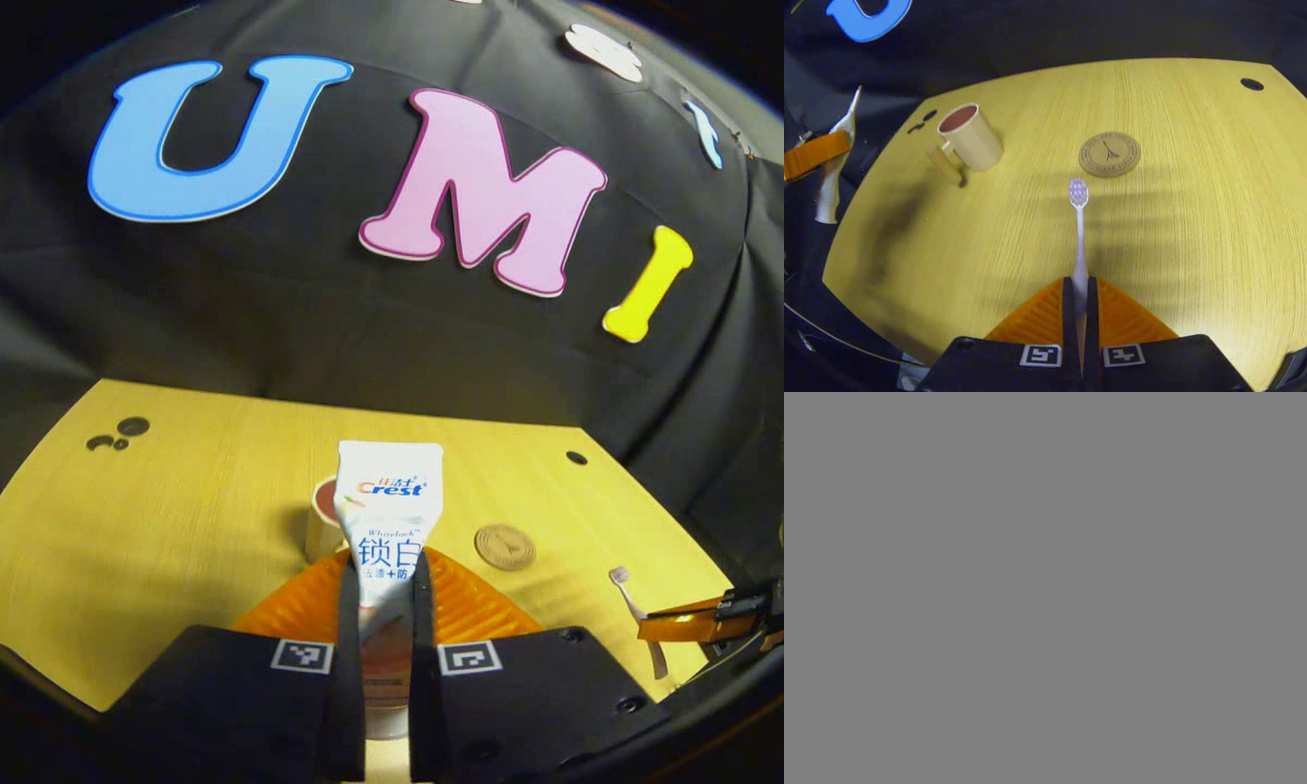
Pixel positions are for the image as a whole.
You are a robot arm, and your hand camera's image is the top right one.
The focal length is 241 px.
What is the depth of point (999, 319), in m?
0.226
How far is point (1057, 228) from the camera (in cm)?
29.0
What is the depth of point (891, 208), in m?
0.387
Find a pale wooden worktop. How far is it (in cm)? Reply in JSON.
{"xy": [1226, 217], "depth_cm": 24.3}
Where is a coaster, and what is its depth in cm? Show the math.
Position in the image: (1110, 154)
Opposite edges: (1079, 154), (1140, 154)
Apparent size = 1140 − 1079 = 61 px
Real size ≈ 8.9 cm
Depth = focal length × real size / apparent size = 241 × 8.9 / 61 = 35.2 cm
